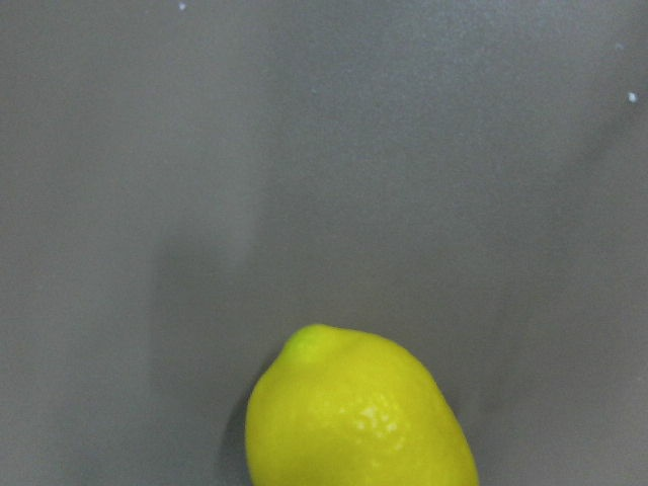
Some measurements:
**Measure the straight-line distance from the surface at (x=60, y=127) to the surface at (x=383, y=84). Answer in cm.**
Around 11.7 cm

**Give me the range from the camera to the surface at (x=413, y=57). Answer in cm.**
Around 16.8 cm

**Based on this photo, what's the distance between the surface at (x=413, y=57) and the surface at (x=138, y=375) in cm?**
Around 15.5 cm

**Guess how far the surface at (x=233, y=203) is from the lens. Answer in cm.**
Around 17.1 cm

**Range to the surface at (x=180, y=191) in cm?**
Around 17.0 cm

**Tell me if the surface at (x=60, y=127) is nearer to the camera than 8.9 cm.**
No

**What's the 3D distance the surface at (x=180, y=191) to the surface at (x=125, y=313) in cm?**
Around 5.0 cm

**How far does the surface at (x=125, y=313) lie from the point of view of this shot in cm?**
Around 17.4 cm

